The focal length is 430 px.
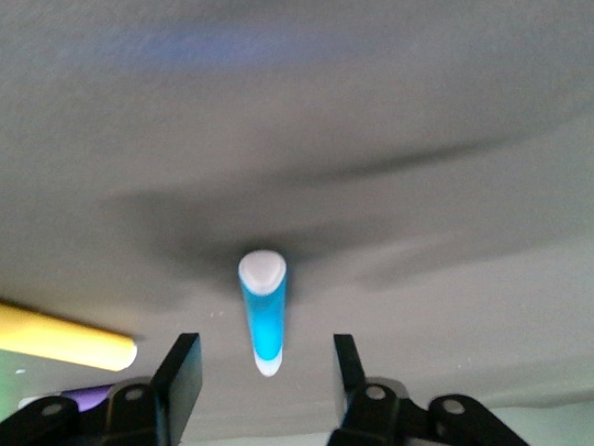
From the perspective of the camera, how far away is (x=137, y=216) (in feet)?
0.38

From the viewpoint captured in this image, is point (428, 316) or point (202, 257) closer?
point (202, 257)

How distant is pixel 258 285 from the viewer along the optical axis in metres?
0.13

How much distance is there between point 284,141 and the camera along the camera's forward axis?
94 millimetres

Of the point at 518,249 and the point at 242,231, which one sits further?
the point at 518,249

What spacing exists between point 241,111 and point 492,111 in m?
0.05

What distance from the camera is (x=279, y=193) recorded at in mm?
111

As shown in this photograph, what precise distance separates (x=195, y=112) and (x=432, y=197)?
0.07 metres

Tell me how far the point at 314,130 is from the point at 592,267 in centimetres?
14.9

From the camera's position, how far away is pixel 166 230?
4.79 inches

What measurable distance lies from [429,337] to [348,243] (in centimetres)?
14.2

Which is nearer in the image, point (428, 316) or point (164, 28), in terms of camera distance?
point (164, 28)

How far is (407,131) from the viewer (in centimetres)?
9.4

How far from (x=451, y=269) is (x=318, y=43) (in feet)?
0.39

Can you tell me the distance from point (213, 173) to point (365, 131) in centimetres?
3.7

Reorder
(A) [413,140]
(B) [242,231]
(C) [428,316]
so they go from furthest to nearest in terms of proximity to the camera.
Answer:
(C) [428,316], (B) [242,231], (A) [413,140]

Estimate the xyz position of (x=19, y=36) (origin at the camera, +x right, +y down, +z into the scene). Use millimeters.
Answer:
(-45, -30, 66)

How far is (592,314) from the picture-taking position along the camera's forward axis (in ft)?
0.78

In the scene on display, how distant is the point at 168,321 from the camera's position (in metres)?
0.19

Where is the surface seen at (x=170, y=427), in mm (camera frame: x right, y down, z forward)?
(-37, 61, 126)

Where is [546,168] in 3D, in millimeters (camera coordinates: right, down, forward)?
(65, -14, 112)

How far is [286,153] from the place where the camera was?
9.7 centimetres

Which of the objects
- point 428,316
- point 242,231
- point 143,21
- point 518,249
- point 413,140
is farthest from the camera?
point 428,316
